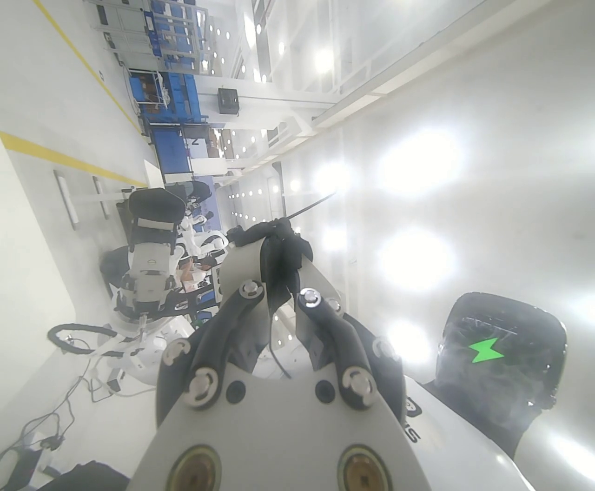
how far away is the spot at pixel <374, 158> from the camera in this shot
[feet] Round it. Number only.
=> 17
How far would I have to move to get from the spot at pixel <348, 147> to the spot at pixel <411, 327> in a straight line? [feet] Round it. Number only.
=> 16
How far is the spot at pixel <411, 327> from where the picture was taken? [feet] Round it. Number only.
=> 17
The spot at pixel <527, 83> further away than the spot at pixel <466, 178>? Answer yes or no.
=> no
